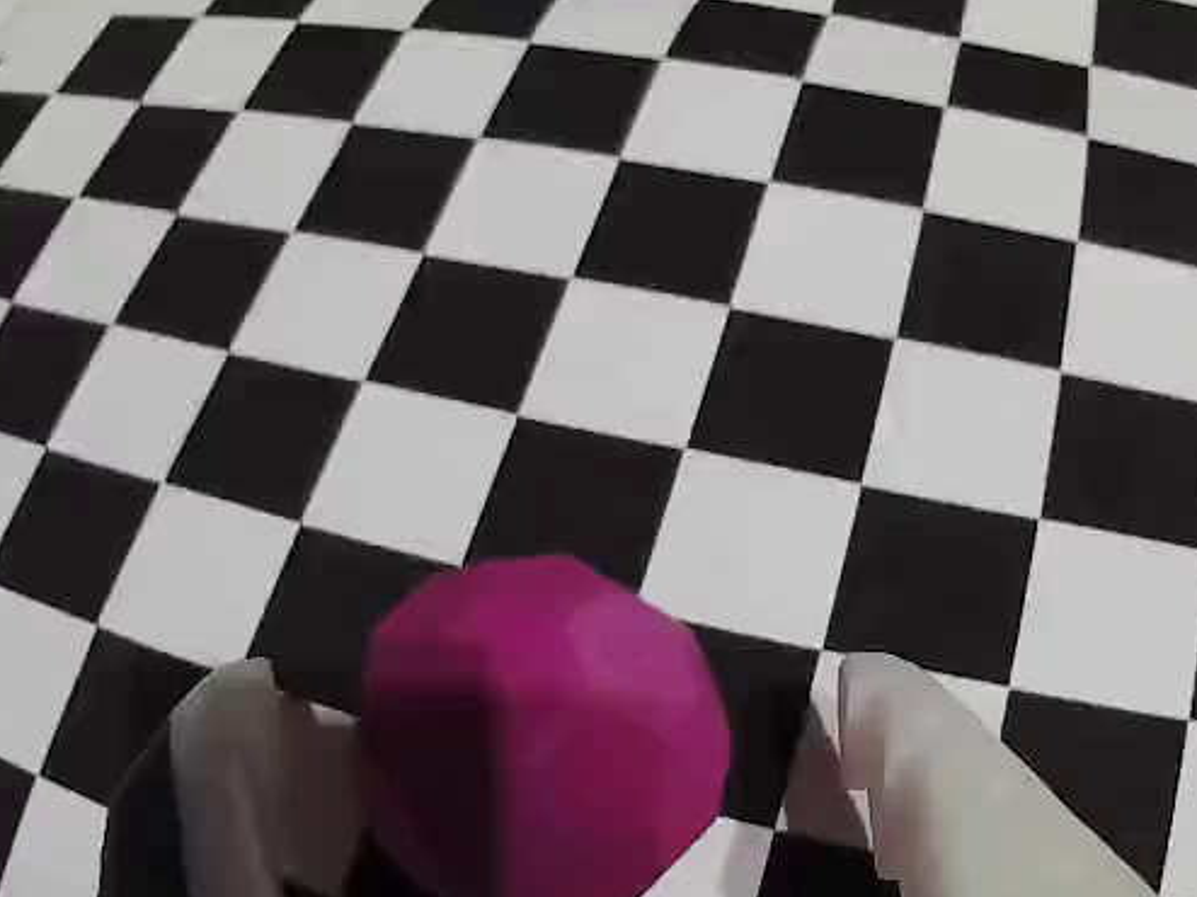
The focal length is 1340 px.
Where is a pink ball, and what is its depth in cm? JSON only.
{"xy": [543, 730], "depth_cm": 10.2}
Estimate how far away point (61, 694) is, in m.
0.134
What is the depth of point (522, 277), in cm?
16.2
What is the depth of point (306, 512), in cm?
14.7
